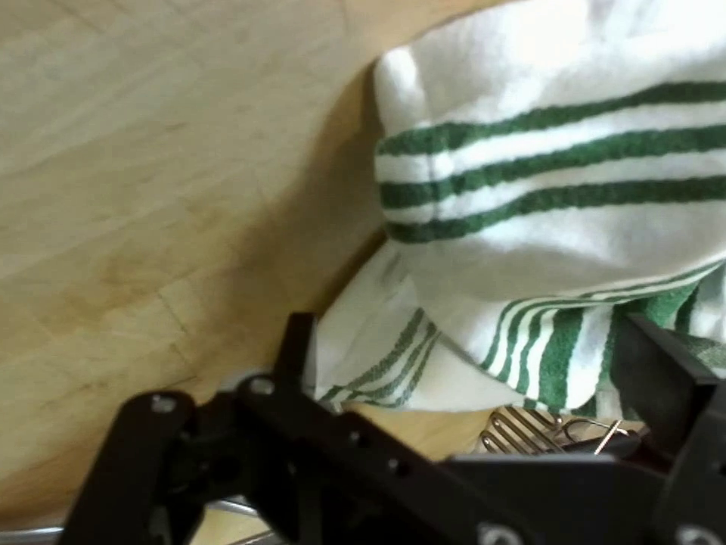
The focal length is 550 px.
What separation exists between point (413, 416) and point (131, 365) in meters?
0.164

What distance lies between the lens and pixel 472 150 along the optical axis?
126mm

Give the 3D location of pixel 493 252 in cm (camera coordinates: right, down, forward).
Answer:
(3.4, -0.5, 14.5)

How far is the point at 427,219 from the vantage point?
0.133 m

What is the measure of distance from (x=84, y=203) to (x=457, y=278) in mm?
97

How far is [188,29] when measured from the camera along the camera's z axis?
10.3cm

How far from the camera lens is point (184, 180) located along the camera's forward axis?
0.411ft

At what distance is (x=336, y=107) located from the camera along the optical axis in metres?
0.132

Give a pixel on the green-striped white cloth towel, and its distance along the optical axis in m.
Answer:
(596, 181), 0.136 m

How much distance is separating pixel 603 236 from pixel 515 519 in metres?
0.092

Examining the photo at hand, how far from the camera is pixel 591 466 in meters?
0.095

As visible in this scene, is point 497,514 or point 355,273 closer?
point 497,514

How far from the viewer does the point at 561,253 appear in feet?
0.481

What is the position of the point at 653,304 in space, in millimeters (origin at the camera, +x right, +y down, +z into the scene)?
(115, 13, 222)

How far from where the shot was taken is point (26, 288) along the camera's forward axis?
0.125m

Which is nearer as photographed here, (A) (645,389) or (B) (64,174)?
(B) (64,174)

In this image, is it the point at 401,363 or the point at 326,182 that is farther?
the point at 401,363

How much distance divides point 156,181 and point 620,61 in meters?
0.105
